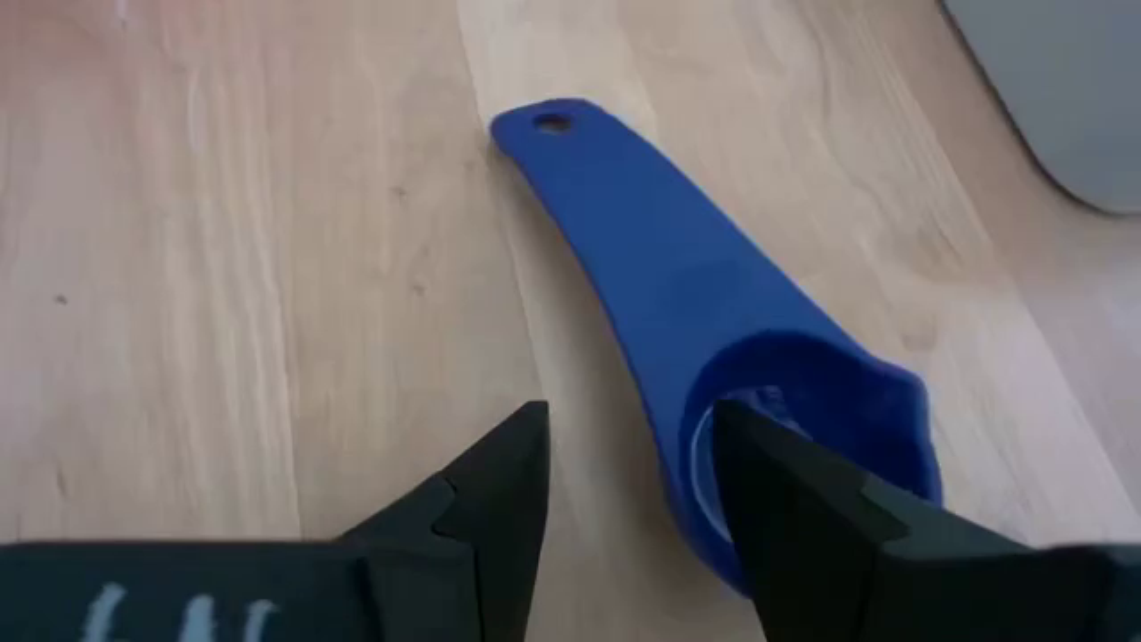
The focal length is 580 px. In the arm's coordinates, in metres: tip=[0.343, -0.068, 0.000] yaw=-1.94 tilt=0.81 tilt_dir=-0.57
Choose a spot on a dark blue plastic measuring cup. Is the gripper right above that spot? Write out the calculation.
Dark blue plastic measuring cup: pixel (749, 386)
Going straight down, the gripper lands at: (616, 434)
Error right in the picture ≈ 0.026 m
Error up in the picture ≈ 0.009 m
Picture right, in the arm's axes = (cos(yaw), sin(yaw)) = (cos(-1.94), sin(-1.94)) = (-0.361, -0.933)
Picture up, in the arm's axes = (-sin(yaw), cos(yaw)) = (0.933, -0.361)
Move = error right * picture right + error up * picture up = 0.026 * (-0.361, -0.933) + 0.009 * (0.933, -0.361) = (-0.001, -0.028) m
Target = tip + move = (0.343, -0.068) + (-0.001, -0.028) = (0.342, -0.096) m
Distance to move = sqrt((-0.001)^2 + (-0.028)^2) = 0.028 m
Lined up (within 0.02 m)? 0.028 >= 0.02, so no
